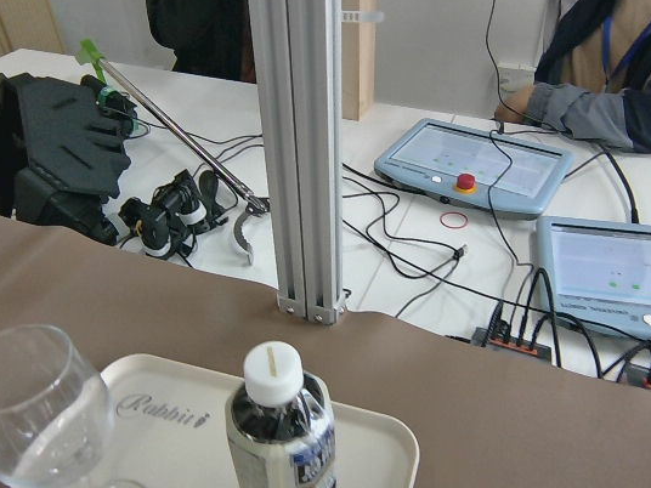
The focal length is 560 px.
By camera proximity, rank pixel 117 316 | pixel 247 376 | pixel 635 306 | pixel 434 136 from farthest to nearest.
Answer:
1. pixel 434 136
2. pixel 635 306
3. pixel 117 316
4. pixel 247 376

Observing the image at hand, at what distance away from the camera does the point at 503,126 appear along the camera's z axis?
1.126 metres

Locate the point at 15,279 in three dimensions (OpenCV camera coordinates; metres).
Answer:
(-0.373, 0.043, 0.689)

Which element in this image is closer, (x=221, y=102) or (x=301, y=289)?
(x=301, y=289)

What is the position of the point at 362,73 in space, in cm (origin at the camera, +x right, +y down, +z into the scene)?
(7.1, -32.6, 106.5)

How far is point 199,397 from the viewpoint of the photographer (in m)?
0.536

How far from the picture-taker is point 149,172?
1.087 metres

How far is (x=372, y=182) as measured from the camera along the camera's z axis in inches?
39.90

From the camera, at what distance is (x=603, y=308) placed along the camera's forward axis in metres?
0.712

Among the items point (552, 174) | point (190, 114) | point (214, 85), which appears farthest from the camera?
point (214, 85)

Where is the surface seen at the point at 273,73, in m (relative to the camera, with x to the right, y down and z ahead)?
(-0.040, -0.132, 0.433)

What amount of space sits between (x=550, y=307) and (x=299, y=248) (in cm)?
37.8

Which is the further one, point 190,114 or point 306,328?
point 190,114

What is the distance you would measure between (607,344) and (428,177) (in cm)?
41.9

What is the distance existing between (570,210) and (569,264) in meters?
0.145

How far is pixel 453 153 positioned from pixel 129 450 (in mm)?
762

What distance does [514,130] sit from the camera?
112.8cm

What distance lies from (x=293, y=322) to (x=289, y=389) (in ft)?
0.954

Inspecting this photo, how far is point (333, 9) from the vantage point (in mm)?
400

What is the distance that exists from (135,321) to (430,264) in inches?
16.77

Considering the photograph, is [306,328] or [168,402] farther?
[306,328]

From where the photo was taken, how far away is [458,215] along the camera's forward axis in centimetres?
92.7

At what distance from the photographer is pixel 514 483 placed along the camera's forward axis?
0.458 meters
